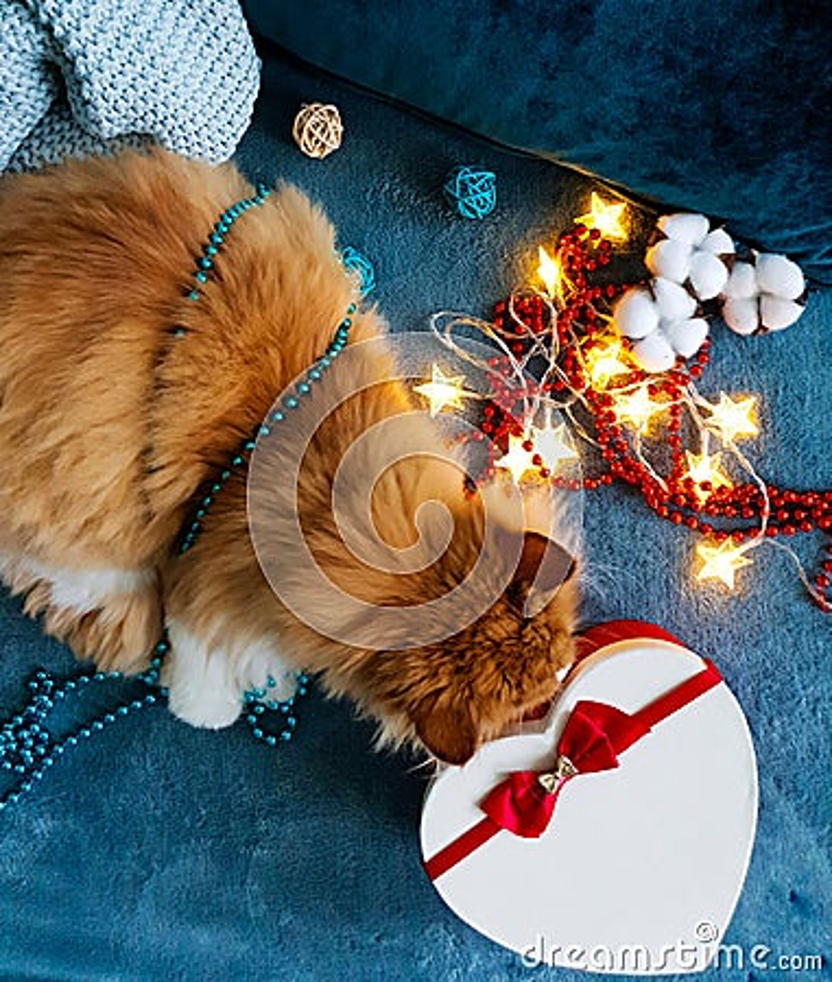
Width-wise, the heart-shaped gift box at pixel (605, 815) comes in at 18.1 centimeters.
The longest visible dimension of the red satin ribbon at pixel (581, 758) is 18.3 centimeters.
